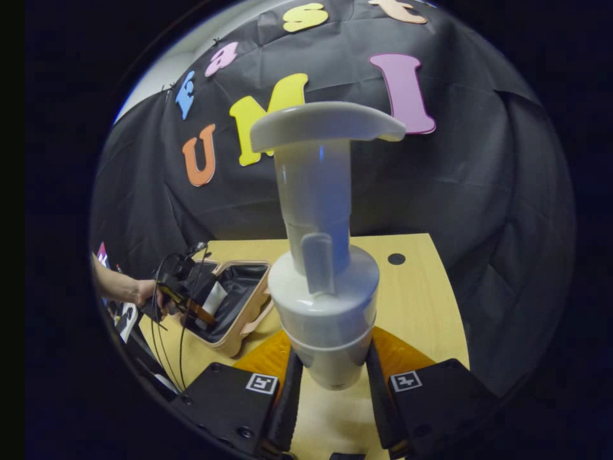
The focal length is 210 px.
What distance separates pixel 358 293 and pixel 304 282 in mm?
20

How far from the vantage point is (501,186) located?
1.682 ft

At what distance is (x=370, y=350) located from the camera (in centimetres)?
9.8

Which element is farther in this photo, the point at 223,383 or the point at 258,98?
the point at 258,98

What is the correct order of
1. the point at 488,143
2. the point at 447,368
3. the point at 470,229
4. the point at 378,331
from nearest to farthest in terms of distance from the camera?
the point at 447,368
the point at 378,331
the point at 488,143
the point at 470,229

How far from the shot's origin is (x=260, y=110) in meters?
0.696

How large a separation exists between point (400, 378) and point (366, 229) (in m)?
0.775

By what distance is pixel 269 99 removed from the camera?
2.160ft

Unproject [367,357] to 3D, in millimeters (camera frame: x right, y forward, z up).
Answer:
(34, 96, -83)

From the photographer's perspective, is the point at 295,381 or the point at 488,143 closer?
the point at 295,381

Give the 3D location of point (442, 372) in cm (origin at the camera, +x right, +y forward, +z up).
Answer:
(5.6, 5.4, -6.7)

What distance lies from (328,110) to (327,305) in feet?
0.226

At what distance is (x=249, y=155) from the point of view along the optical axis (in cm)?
82.4

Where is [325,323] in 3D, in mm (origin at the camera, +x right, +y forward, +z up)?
(6, 69, -38)

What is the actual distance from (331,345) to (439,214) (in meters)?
0.771

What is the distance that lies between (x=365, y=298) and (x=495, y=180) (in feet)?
2.731

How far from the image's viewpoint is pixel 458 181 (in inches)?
22.69

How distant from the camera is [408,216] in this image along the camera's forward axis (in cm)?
71.4

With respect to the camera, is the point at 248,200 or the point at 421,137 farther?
the point at 248,200

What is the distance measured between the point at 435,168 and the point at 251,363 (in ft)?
2.489

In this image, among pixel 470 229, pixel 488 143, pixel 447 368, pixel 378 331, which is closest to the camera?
pixel 447 368

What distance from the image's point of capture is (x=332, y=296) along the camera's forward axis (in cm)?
7.1

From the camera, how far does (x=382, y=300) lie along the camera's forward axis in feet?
1.560
